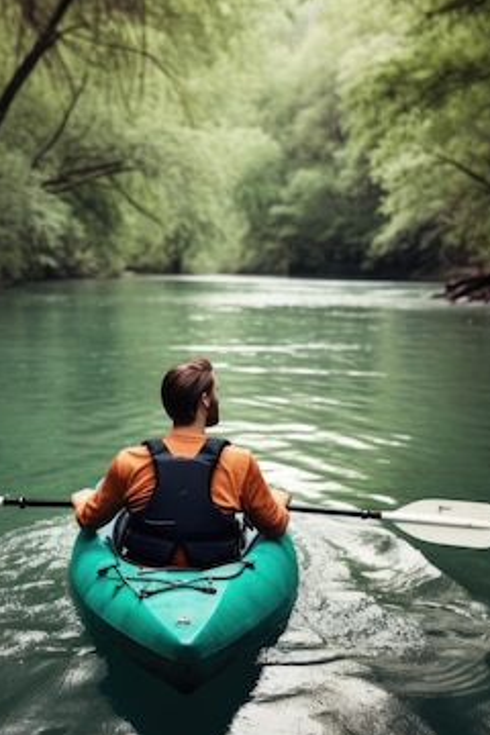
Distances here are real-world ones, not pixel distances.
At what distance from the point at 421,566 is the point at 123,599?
5.88ft

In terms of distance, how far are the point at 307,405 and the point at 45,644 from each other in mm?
5043

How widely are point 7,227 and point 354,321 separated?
8.75 metres

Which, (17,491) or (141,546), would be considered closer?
(141,546)

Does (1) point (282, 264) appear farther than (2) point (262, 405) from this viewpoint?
Yes

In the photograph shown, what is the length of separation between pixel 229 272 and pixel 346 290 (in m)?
27.2

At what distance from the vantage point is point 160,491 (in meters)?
2.81

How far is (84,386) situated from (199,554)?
574cm

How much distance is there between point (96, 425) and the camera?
6508mm

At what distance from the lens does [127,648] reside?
8.37ft

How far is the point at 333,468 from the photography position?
17.8 feet

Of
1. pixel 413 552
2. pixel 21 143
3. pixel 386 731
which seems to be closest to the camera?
pixel 386 731

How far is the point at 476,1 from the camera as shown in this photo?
12494 mm

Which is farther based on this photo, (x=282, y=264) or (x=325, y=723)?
(x=282, y=264)

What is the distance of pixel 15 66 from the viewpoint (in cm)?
1992

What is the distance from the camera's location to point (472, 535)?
3.54 m

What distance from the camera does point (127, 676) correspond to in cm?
258

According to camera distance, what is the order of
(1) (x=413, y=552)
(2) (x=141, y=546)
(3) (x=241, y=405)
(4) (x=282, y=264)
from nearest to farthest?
(2) (x=141, y=546) < (1) (x=413, y=552) < (3) (x=241, y=405) < (4) (x=282, y=264)

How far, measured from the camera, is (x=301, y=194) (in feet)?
151

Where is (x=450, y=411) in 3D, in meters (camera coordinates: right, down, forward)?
(2.01, 0.44, 7.43)

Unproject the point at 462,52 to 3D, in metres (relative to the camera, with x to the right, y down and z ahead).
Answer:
(4.62, -6.75, 16.39)

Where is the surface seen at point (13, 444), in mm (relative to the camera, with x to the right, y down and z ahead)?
(-1894, 625, 5803)

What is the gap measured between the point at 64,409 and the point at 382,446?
10.2ft
